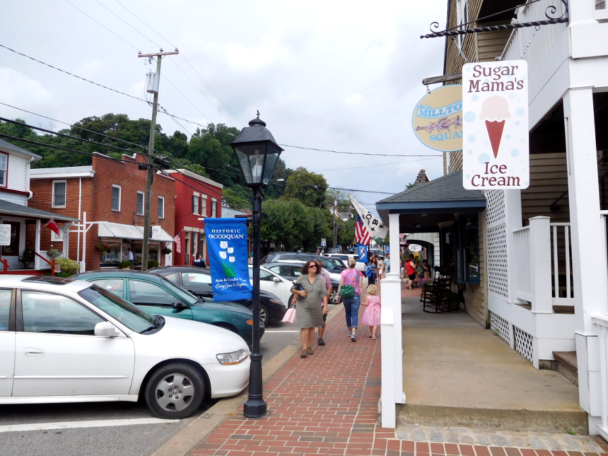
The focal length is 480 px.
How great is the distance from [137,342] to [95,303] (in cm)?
71

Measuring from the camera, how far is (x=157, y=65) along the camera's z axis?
20.5 m

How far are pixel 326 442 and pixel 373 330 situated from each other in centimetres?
546

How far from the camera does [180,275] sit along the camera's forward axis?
10305 millimetres

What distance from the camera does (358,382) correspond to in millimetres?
6453

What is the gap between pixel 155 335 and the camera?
18.0ft

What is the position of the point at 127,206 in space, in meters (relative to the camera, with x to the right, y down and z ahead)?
(-10.54, -1.29, 28.66)

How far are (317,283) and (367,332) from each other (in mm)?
2927

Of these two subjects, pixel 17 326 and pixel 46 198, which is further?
pixel 46 198

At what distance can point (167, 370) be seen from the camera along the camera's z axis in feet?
17.5

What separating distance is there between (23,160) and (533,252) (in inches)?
970

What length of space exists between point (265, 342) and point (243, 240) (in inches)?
169

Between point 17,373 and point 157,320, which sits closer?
point 17,373

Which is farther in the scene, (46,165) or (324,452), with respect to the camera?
(46,165)

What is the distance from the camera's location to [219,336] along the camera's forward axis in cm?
588

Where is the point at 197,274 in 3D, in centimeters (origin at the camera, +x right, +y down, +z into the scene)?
(-232, 102, 1048)

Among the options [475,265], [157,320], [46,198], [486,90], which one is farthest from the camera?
[46,198]

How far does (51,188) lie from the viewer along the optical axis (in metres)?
26.0

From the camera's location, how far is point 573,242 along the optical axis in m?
4.60

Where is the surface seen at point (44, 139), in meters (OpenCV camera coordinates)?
(-20.86, -7.11, 38.56)

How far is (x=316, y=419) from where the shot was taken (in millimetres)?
4992

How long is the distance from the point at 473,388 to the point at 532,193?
513cm

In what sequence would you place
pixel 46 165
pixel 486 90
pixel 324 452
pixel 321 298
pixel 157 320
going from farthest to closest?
pixel 46 165
pixel 321 298
pixel 157 320
pixel 486 90
pixel 324 452
